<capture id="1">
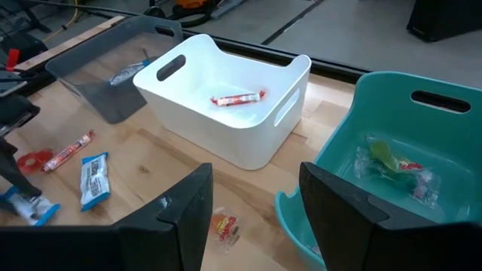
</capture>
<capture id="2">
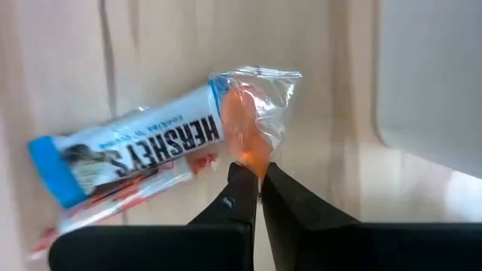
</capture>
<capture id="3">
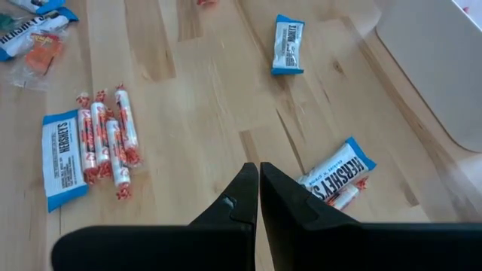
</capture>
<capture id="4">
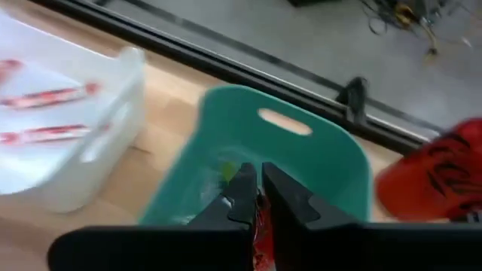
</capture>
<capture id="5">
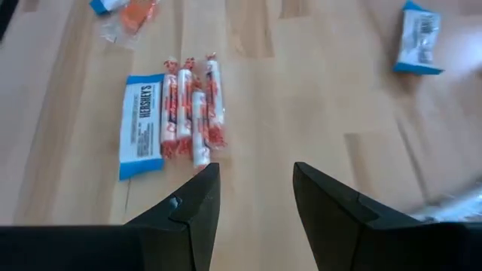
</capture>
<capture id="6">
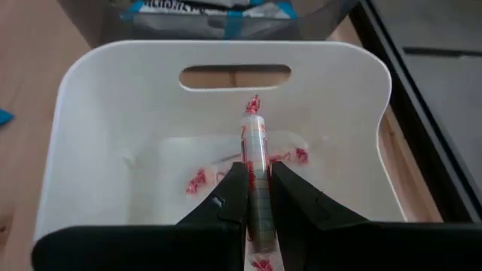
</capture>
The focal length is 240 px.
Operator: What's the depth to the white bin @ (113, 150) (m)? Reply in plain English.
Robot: It's roughly 0.126 meters from the lens.
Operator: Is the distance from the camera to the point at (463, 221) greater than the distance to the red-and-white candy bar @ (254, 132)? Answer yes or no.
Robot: yes
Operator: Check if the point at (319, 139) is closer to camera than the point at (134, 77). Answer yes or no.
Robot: no
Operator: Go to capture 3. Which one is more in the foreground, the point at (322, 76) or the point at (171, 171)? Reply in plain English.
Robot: The point at (171, 171), it seems.
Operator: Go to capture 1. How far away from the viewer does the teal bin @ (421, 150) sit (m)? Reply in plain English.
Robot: It's 0.261 meters away.
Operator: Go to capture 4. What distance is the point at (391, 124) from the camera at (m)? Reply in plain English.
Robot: The depth is 0.305 meters.
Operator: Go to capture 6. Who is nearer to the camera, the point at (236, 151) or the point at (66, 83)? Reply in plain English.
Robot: The nearer one is the point at (66, 83).
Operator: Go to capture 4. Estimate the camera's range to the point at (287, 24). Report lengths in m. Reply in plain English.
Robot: The point at (287, 24) sits about 1.917 meters away.
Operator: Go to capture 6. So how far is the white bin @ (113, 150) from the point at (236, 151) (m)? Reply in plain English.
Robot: Somewhere around 0.074 meters.
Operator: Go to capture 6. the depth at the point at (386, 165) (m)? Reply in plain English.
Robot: I'd say 0.186 meters.
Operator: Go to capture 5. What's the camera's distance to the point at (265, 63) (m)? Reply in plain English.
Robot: Maybe 0.220 meters.
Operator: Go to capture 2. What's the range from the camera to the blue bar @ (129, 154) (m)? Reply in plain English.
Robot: I'd estimate 0.110 meters.
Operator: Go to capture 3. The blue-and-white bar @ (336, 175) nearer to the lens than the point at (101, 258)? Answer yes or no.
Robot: no
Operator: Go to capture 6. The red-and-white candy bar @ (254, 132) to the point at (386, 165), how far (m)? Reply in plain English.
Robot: Roughly 0.126 meters.
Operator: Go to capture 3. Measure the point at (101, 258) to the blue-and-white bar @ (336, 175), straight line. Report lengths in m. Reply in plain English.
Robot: Close to 0.203 meters.
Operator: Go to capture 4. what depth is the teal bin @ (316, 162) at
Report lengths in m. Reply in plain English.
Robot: Close to 0.228 meters.
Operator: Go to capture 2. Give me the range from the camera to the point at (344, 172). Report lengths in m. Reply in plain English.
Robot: It's 0.155 meters away.
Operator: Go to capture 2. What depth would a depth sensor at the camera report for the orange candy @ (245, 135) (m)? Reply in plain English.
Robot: I'd estimate 0.112 meters.
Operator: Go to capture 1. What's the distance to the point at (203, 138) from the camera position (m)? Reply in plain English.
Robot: The depth is 0.292 meters.
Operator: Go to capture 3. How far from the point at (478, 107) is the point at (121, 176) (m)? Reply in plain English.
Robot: That's roughly 0.305 meters.
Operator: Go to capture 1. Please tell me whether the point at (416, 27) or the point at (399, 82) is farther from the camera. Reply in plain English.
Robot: The point at (416, 27) sits farther back.
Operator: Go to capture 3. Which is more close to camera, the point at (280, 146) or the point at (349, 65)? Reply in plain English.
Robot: The point at (280, 146) is closer.
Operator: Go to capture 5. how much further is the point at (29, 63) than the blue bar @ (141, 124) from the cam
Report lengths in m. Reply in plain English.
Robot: by 0.041 meters
